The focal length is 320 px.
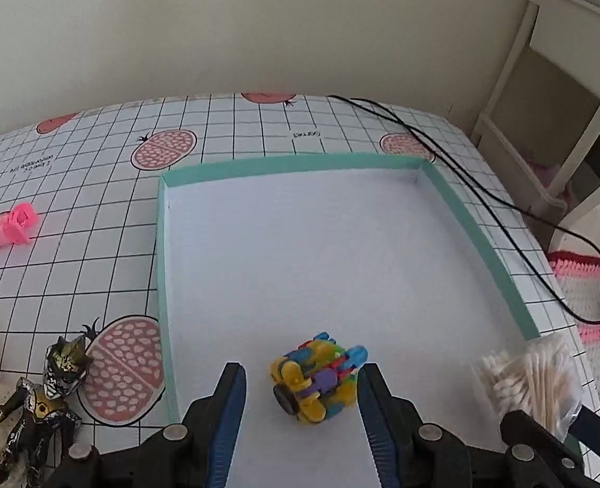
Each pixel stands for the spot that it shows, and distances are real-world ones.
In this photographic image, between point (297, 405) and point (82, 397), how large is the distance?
12.7cm

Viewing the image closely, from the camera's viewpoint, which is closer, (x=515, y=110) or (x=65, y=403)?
(x=65, y=403)

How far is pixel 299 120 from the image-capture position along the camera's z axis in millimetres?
345

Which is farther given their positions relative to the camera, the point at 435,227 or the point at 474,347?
the point at 435,227

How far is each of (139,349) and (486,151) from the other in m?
0.55

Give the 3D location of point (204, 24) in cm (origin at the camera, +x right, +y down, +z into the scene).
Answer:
(-12.1, -29.2, 34.0)

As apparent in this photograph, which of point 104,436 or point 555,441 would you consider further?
point 104,436

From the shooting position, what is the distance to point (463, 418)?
0.16m

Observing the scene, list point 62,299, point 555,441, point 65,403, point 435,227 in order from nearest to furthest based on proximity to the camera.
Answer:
point 555,441 < point 65,403 < point 62,299 < point 435,227

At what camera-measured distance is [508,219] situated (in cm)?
29.3

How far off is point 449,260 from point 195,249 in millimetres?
192

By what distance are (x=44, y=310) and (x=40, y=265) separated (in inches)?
1.74

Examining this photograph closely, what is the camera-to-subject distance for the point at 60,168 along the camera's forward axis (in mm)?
262

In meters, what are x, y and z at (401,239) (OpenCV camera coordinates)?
(0.078, -0.005, 0.242)

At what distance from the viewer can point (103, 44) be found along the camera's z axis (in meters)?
0.32

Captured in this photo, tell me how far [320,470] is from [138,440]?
99 millimetres

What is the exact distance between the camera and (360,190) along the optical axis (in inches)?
10.68

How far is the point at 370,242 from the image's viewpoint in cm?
23.6

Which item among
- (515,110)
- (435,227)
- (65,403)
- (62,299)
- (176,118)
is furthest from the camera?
(515,110)

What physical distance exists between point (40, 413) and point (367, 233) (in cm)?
24.4

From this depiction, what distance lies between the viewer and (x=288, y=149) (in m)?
0.30

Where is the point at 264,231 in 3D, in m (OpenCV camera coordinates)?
(-0.025, -0.009, 0.229)

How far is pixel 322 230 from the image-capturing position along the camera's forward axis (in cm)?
23.6
